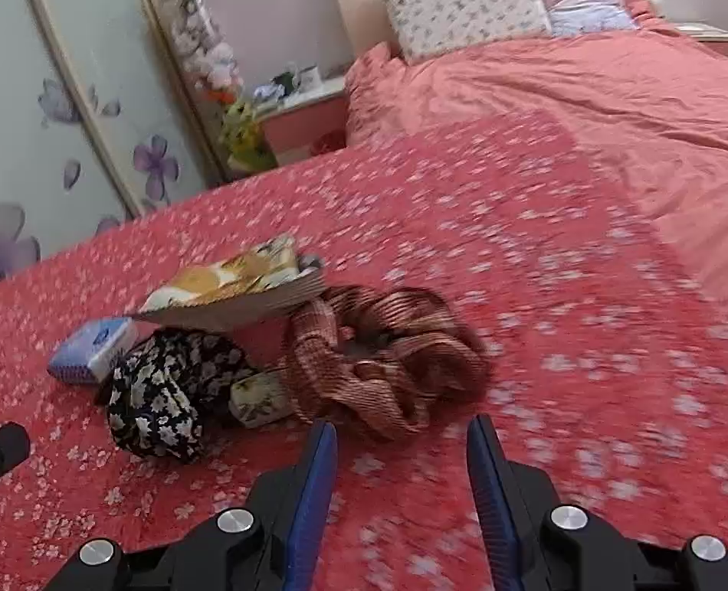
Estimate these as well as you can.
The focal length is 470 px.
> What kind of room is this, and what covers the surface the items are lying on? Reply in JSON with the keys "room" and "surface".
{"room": "bedroom", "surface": "red cloth with a pale floral pattern"}
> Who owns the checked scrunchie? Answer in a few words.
Can't tell from the photo.
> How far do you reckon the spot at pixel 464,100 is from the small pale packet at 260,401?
1.200 m
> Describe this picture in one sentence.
A robot gripper is in front of two fabric scrunchies and a few small packets on a red floral cloth, with a bed and sliding doors decorated with flowers in the background.
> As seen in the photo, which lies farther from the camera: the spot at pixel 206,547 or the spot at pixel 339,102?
the spot at pixel 339,102
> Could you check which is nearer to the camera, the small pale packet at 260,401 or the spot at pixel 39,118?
the small pale packet at 260,401
